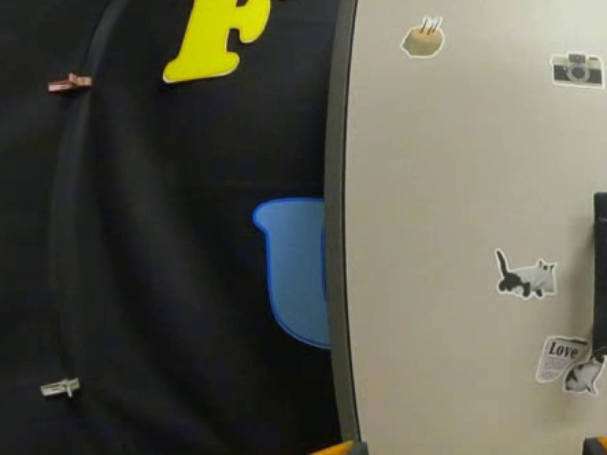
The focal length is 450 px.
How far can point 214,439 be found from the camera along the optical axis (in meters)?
0.86

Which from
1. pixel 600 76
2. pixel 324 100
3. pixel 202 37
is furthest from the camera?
pixel 202 37

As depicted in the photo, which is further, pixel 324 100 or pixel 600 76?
pixel 324 100

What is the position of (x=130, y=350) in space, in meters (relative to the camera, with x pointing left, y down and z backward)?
(0.395, 0.279, -0.871)

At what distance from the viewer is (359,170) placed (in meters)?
0.36

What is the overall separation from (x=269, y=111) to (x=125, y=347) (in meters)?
0.61

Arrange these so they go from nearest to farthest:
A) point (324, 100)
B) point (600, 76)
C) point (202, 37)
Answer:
1. point (600, 76)
2. point (324, 100)
3. point (202, 37)

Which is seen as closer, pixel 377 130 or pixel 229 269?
pixel 377 130

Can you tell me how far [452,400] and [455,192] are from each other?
0.673 feet

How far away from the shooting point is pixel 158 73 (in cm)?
87.4

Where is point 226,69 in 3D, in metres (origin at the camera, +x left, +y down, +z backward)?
(0.179, -0.351, -0.836)

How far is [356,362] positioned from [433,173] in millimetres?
196

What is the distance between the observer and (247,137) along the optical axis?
81.6cm

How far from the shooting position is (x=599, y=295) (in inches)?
10.41

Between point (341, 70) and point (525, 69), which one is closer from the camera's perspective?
point (525, 69)

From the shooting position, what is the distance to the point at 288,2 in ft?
2.67

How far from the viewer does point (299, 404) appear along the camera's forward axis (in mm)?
803

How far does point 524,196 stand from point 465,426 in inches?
9.35

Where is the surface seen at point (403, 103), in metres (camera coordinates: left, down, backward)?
(-0.079, -0.120, -0.353)

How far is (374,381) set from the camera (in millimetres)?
361

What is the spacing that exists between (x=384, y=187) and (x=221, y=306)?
568 mm

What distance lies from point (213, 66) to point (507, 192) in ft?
2.36

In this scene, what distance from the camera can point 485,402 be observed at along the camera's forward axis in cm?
32.6
